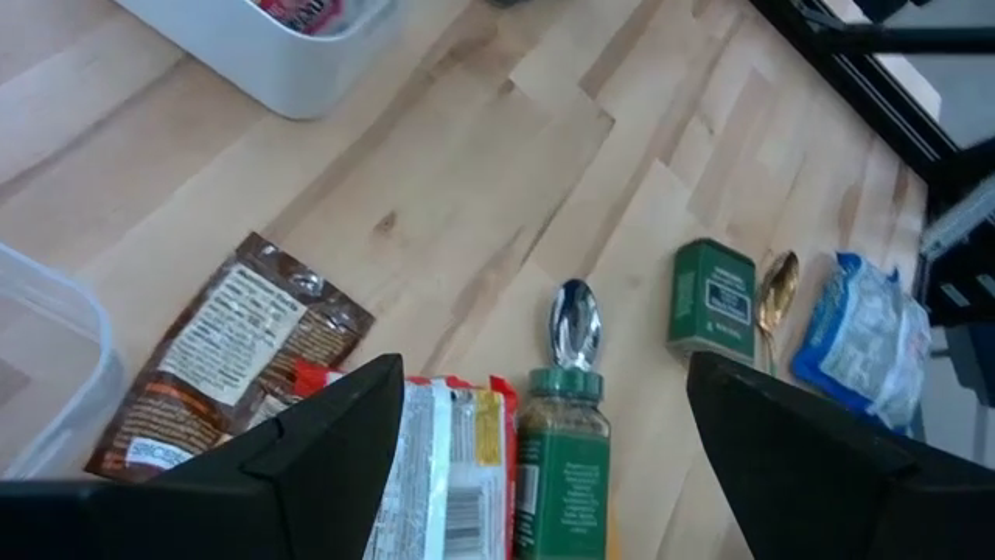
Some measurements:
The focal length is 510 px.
- Operator question: is the green spice jar on the right of the gripper? Reply YES or NO.
- YES
- What's the remaining forward stroke to the green spice jar? Answer in cm.
- 12.1 centimetres
- State the up/down offset of the green spice jar from the gripper's pointing line in the end effector's frame. Answer in cm.
- 11.7 centimetres down
